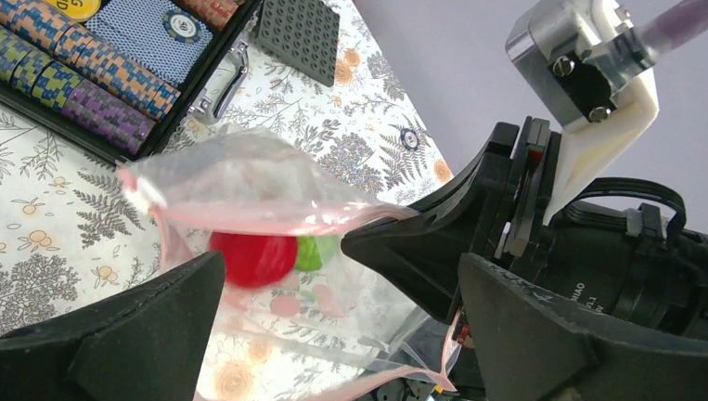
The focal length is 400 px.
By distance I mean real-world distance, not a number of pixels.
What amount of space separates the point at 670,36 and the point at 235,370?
1.372 ft

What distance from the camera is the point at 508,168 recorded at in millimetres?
158

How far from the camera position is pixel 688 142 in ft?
1.690

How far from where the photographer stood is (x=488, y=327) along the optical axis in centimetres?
11.9

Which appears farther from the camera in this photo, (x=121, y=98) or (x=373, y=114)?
(x=373, y=114)

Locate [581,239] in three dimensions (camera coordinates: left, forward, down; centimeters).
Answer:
(-9.2, 16.3, 1.6)

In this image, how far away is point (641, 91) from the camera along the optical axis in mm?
120

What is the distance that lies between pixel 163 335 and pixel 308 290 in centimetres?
38.4

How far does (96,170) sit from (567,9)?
0.397 m

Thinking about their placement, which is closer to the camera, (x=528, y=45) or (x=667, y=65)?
(x=528, y=45)

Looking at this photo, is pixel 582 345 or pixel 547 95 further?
pixel 547 95

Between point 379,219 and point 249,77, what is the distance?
0.354m

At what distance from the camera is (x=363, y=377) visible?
486 millimetres

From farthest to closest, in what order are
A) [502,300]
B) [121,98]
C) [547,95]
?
[121,98] → [547,95] → [502,300]

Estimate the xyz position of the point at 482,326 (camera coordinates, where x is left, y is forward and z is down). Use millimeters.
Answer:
(-40, 124, 39)

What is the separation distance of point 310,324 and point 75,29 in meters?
0.374

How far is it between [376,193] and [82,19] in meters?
0.393

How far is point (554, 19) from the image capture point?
12.2 cm

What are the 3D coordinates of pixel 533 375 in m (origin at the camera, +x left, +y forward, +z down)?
(-0.041, 0.091, 0.040)

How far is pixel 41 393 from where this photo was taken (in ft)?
0.193

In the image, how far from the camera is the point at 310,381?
44.6cm

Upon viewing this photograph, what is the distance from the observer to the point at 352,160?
22.50 inches

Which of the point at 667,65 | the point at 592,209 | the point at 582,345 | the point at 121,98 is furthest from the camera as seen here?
the point at 667,65
